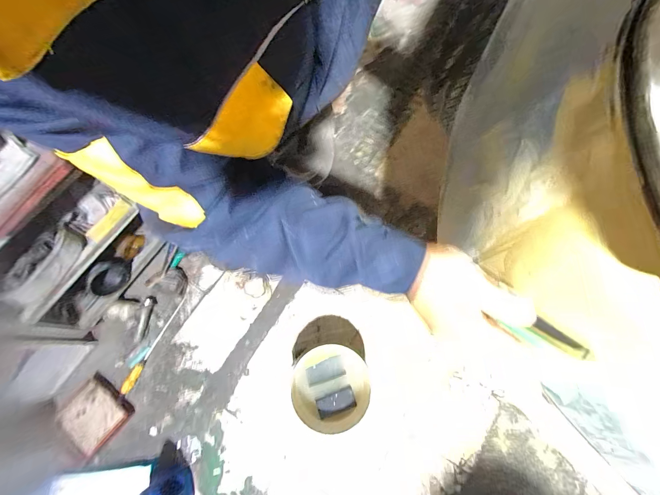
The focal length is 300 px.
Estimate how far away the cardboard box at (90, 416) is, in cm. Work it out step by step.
Edge pixels: (68, 440), (118, 390)
Physical size ≈ 26.4 cm
Size in the image = √((118 − 68)² + (440 − 390)²) = 71 px
Distance = focal length × physical size ÷ size in the image = 300 × 26.4 ÷ 71 = 111.5 cm
